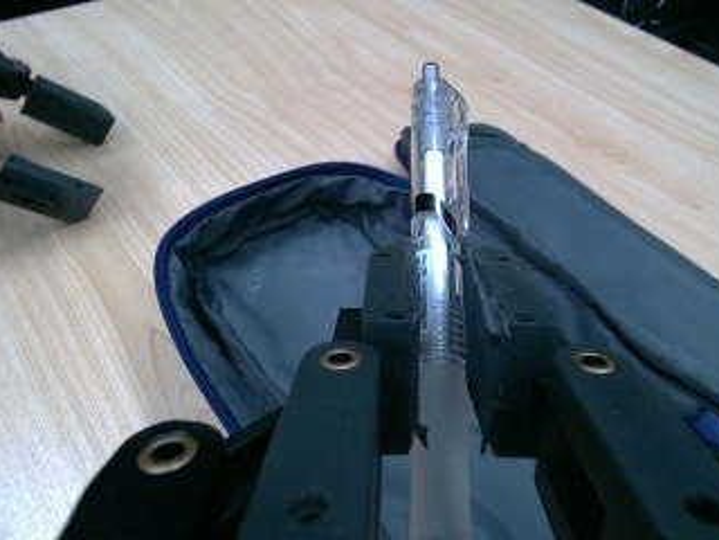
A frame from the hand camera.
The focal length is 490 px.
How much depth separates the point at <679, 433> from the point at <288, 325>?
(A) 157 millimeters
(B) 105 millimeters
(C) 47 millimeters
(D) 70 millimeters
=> A
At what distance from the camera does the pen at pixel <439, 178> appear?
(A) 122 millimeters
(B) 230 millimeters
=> A
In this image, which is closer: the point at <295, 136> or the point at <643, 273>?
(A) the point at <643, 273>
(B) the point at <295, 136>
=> A
